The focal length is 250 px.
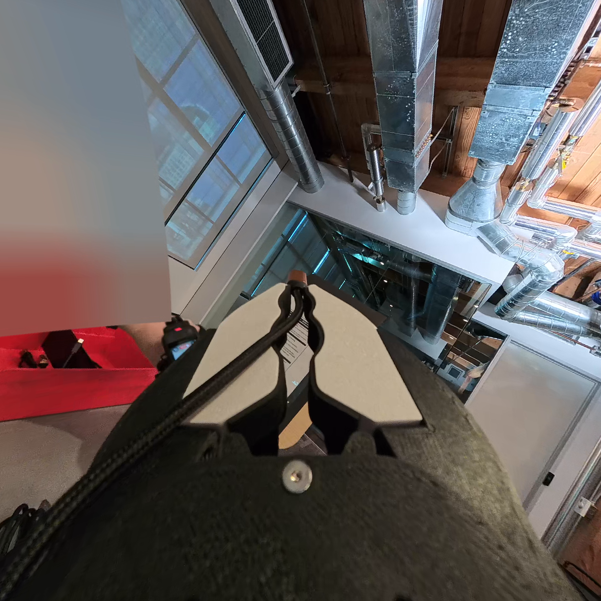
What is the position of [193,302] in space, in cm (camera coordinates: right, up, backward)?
(-160.0, -3.5, -376.3)

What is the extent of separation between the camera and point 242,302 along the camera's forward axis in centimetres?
458.0

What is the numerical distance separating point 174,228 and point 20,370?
3.260 m

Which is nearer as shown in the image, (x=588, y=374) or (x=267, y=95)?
(x=267, y=95)

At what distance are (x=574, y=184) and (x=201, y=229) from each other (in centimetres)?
404.8

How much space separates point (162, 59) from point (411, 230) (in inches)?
119.30

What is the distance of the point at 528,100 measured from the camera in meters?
1.443

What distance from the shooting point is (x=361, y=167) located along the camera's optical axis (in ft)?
11.677

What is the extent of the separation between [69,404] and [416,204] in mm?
3431

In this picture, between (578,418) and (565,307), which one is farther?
(578,418)

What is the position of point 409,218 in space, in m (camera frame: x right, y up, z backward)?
(1.308, 0.975, -3.016)

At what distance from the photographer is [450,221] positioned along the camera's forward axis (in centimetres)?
269.2

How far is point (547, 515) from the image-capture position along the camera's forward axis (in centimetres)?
277.2

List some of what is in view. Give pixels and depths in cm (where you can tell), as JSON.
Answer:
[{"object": "black braided cable", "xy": [208, 387]}, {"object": "red bin", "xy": [74, 387], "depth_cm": 42.2}]

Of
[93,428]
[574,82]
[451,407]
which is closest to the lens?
[451,407]

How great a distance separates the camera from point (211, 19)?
2399 mm

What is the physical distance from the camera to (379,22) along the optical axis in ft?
4.756

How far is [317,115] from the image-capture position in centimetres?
342.1
